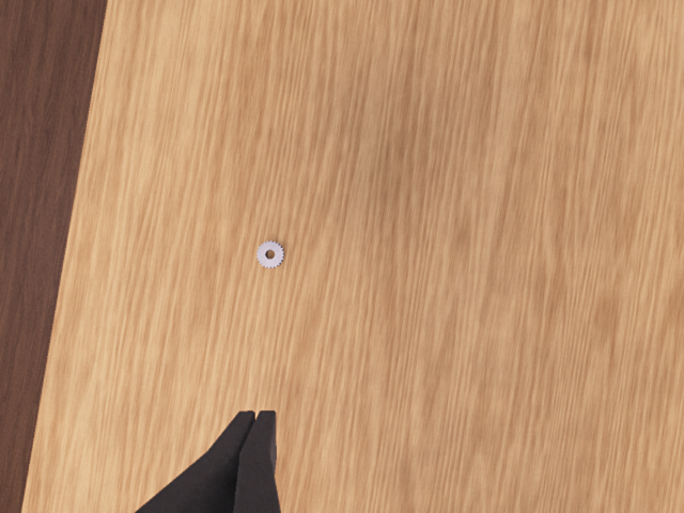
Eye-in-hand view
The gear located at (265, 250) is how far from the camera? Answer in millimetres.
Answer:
394 millimetres
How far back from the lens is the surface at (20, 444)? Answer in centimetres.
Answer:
103.6 centimetres
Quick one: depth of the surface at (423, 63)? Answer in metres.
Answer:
0.409 metres
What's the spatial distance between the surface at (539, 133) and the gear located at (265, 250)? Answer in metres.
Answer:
0.269 metres
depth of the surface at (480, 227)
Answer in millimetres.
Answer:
407 millimetres
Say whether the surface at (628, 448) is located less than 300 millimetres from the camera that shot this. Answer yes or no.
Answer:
no
